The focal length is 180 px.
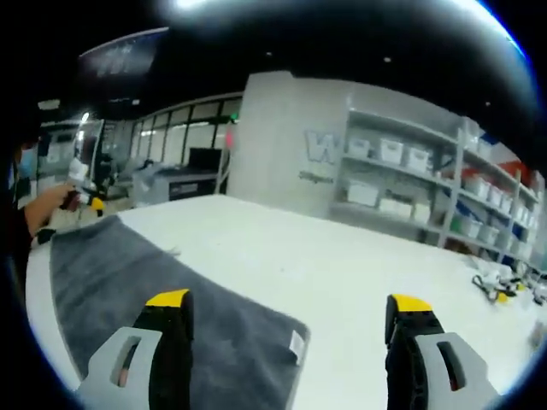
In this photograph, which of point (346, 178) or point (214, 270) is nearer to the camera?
point (214, 270)

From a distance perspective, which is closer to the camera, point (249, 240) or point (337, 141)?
point (249, 240)

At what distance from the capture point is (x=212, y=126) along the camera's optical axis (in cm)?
349.6

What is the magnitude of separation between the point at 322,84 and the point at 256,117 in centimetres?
117.8

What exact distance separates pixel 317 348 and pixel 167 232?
513 mm

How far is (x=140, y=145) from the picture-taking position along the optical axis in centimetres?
436.0

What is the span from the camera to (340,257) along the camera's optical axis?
537mm

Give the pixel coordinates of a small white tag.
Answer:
(297, 343)

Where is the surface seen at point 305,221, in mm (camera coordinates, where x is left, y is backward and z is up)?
(-98, -864, -38)

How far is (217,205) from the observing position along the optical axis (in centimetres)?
89.6

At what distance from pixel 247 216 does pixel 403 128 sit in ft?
6.938

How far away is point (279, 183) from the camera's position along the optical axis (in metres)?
2.765

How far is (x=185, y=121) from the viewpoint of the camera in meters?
3.699

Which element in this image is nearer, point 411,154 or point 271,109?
point 411,154

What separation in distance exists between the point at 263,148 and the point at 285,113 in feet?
2.142

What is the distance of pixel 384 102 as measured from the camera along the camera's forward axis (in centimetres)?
204.7

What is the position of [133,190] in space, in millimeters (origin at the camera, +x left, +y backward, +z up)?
(2237, -1973, 340)

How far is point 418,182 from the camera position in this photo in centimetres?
209.5
